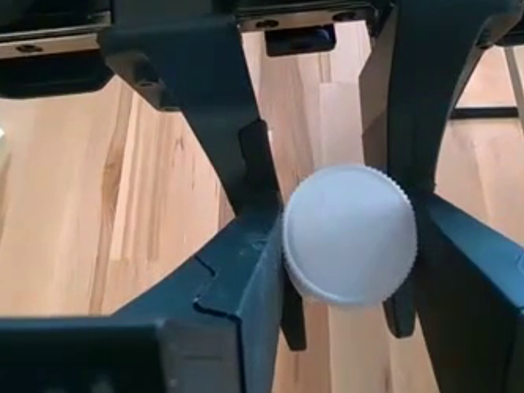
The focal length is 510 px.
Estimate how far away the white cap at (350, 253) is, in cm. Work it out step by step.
Actual size ≈ 2.5 cm
Edge pixels: (350, 165), (350, 304)
Apparent size = 304 - 165 = 139 px
Distance from the camera = focal length * actual size / apparent size = 510 * 2.5 / 139 = 9.2 cm
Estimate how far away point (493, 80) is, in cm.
47.5
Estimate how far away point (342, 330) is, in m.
0.38
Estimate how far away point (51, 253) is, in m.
0.41
